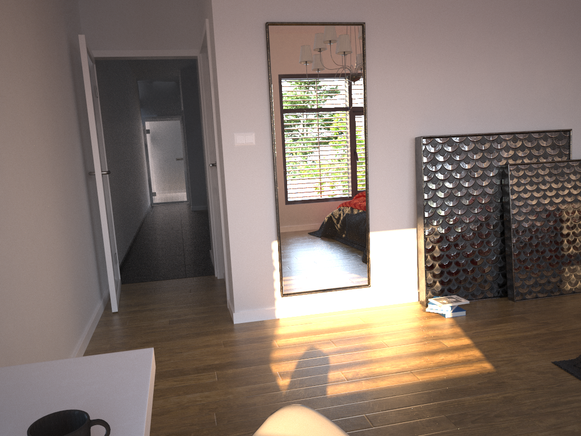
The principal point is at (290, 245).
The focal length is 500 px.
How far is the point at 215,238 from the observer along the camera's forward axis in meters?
4.80

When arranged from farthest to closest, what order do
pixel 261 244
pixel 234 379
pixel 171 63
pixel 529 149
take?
pixel 171 63
pixel 529 149
pixel 261 244
pixel 234 379

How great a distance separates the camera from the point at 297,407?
2.17 ft

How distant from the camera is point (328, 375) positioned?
2689 mm

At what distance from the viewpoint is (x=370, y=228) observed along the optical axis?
3.69 m

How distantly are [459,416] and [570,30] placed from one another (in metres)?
3.14

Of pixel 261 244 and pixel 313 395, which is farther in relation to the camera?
pixel 261 244

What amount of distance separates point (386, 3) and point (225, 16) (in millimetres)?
1106

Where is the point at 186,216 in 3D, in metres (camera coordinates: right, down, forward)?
(-2.05, -0.59, 9.95)

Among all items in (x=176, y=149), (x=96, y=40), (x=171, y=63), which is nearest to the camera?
(x=96, y=40)

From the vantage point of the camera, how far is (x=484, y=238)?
377cm

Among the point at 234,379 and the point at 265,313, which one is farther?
the point at 265,313

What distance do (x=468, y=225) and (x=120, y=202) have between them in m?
4.06

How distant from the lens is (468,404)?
7.62ft

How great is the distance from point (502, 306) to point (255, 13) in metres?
2.66

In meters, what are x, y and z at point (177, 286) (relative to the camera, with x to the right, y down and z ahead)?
(-1.04, 0.38, 4.65)

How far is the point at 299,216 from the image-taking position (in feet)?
11.6

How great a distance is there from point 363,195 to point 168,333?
1681 mm

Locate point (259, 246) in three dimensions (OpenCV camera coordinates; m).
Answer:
(-0.22, 0.01, 3.53)

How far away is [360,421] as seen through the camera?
7.30ft

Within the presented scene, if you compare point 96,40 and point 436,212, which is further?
point 96,40

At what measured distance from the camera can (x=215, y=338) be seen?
10.9 feet

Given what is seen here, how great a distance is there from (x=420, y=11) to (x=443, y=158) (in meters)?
1.03
